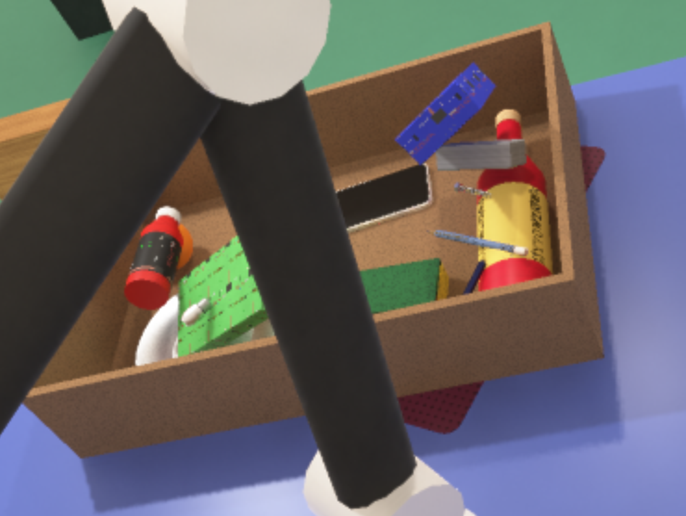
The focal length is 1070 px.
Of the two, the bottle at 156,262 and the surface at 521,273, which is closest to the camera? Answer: the surface at 521,273
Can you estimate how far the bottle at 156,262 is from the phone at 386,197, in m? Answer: 0.284 metres
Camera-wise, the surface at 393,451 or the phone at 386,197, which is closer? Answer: the surface at 393,451
